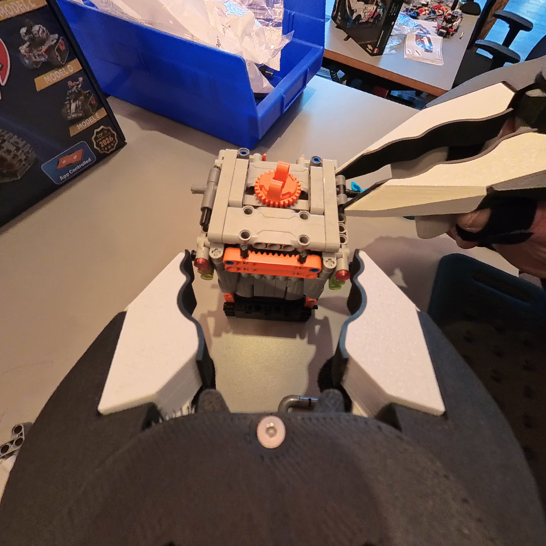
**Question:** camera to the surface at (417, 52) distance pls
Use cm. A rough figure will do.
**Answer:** about 119 cm

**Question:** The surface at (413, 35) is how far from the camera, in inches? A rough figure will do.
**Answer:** about 50 in

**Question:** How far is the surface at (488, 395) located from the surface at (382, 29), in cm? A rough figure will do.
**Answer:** about 161 cm

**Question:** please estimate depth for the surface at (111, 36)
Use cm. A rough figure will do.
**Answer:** about 25 cm

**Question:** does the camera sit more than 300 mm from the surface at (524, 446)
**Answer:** no

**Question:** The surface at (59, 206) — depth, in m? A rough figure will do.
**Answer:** about 0.25 m

